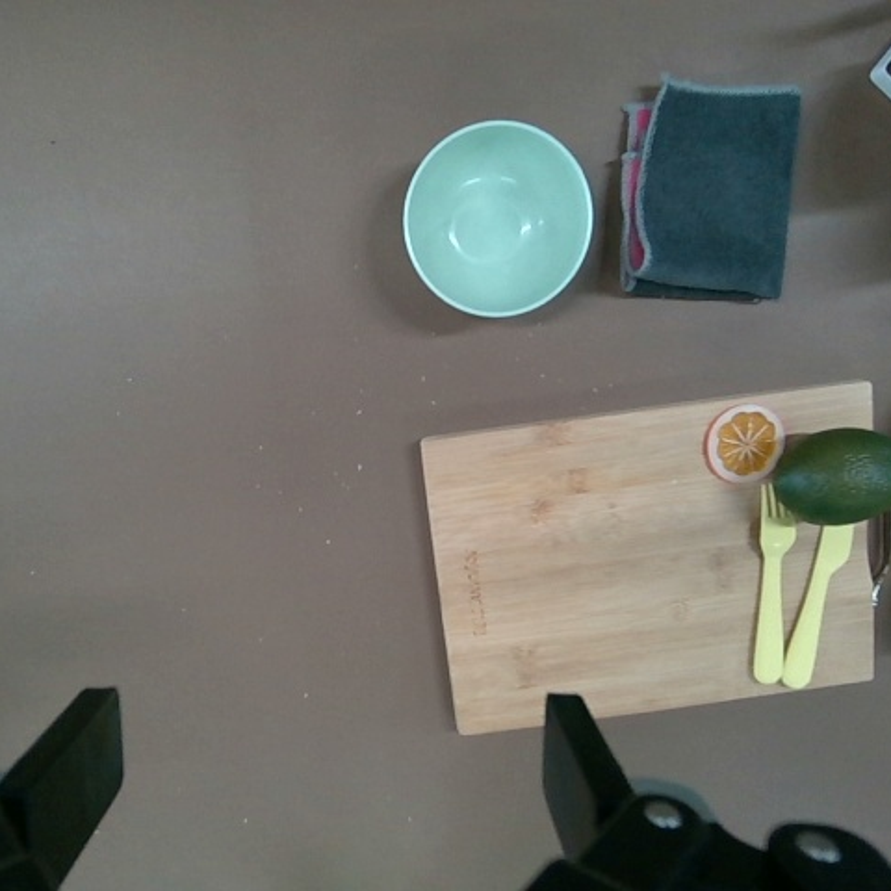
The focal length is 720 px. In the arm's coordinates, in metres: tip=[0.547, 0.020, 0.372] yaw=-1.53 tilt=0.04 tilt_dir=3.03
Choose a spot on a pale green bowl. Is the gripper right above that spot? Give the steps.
Pale green bowl: at (500, 203)
Where the gripper would land: (370, 449)
Offset right in the image ≈ 0.091 m
Offset up in the image ≈ 0.171 m
Image right, in the arm's axes = (cos(yaw), sin(yaw)) = (cos(-1.53), sin(-1.53)) = (0.041, -0.999)
Image up, in the arm's axes = (-sin(yaw), cos(yaw)) = (0.999, 0.041)
Move = offset right · image right + offset up · image up = 0.091 · (0.041, -0.999) + 0.171 · (0.999, 0.041) = (0.175, -0.084) m
Goal = tip + move = (0.547, 0.020) + (0.175, -0.084) = (0.722, -0.064) m
Length of the move = √(0.175² + (-0.084)²) = 0.194 m
Lined up (within 0.02 m)? 0.194 ≥ 0.02, so no
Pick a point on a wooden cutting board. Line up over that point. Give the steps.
Wooden cutting board: at (598, 561)
Where the gripper would land: (370, 449)
Offset right in the image ≈ 0.169 m
Offset up in the image ≈ -0.086 m
Image right, in the arm's axes = (cos(yaw), sin(yaw)) = (cos(-1.53), sin(-1.53)) = (0.041, -0.999)
Image up, in the arm's axes = (-sin(yaw), cos(yaw)) = (0.999, 0.041)
Move = offset right · image right + offset up · image up = 0.169 · (0.041, -0.999) + (-0.086) · (0.999, 0.041) = (-0.079, -0.172) m
Goal = tip + move = (0.547, 0.020) + (-0.079, -0.172) = (0.468, -0.152) m
Length of the move = √((-0.079)² + (-0.172)²) = 0.189 m
Lined up already (within 0.02 m)? 0.189 ≥ 0.02, so no
